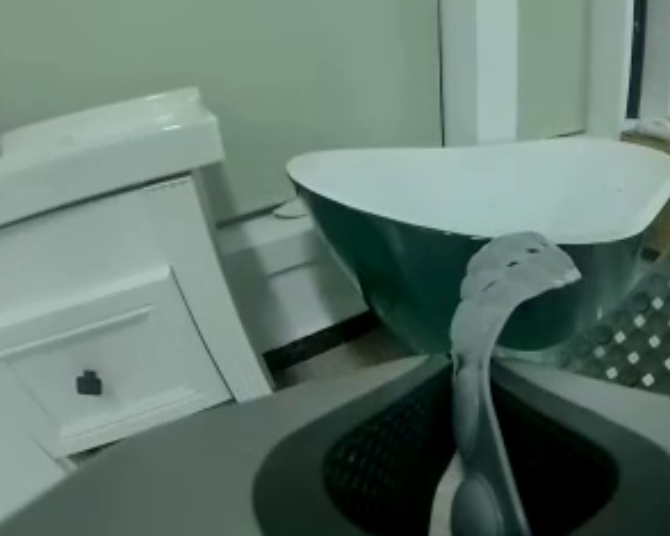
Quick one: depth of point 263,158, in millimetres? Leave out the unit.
1010
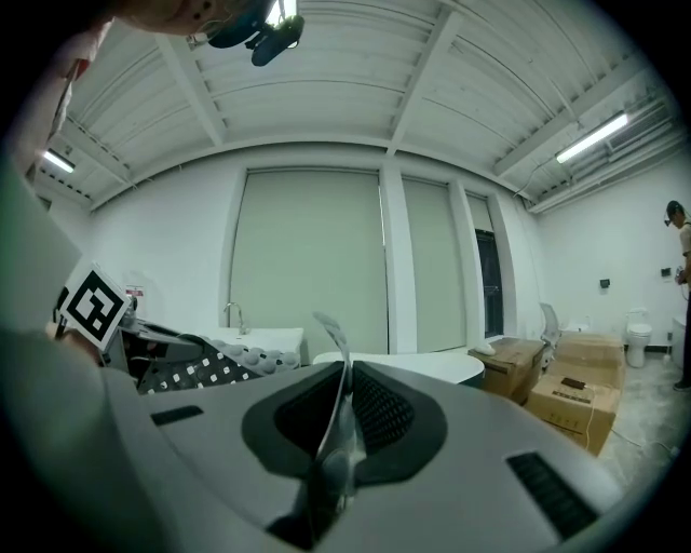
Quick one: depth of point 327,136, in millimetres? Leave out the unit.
1352
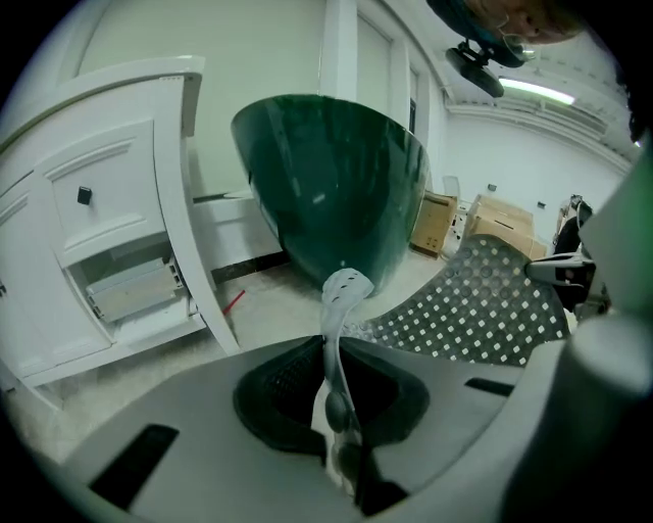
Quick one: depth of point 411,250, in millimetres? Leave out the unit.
1342
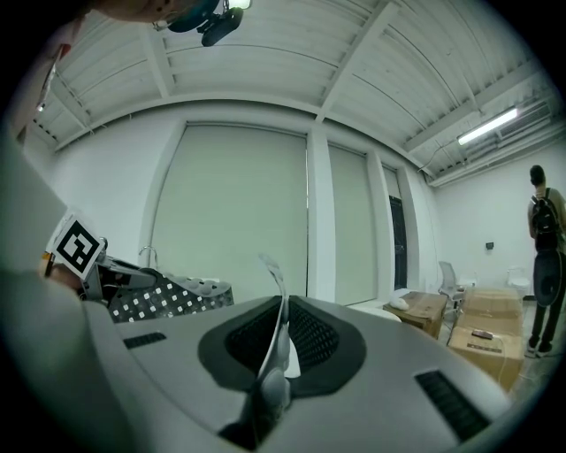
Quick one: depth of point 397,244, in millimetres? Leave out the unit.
1791
